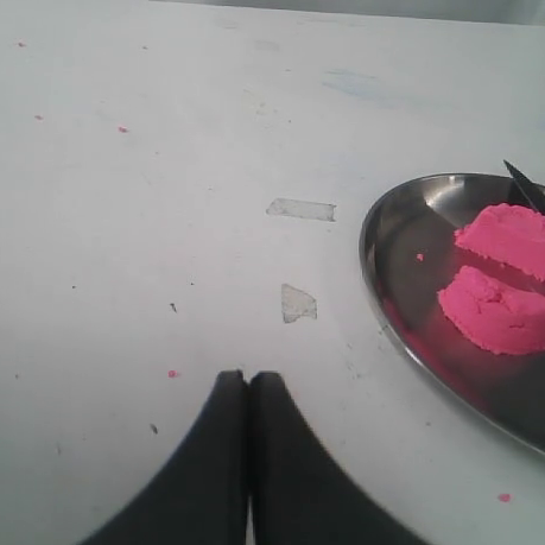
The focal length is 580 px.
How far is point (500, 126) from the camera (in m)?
0.576
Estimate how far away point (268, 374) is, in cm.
28.9
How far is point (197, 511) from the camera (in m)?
0.070
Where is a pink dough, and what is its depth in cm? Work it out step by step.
Location: (506, 319)
Edge pixels: (486, 349), (507, 285)
Size in the image = √((507 - 486)² + (349 - 285)²) = 67 px
True size ≈ 4.0 cm
Distance from the camera = focal length × true size / size in the image = 580 × 4.0 / 67 = 34.6 cm
